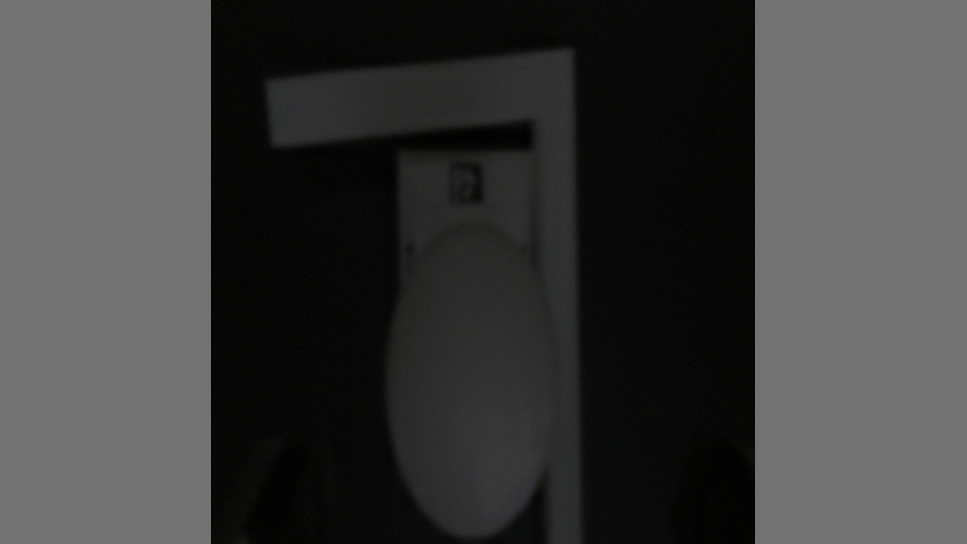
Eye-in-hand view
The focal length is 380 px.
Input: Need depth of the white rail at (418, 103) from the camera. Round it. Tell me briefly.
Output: 22 centimetres, roughly.
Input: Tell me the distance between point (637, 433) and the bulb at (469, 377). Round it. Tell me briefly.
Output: Roughly 20 centimetres in a straight line.
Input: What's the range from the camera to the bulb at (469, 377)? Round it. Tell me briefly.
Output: Roughly 12 centimetres.
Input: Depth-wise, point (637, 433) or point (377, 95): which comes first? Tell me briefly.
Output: Looks like point (377, 95).
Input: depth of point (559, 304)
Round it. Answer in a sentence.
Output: It's roughly 24 centimetres from the lens.
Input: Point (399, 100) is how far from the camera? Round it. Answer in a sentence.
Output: Point (399, 100) sits about 21 centimetres away.
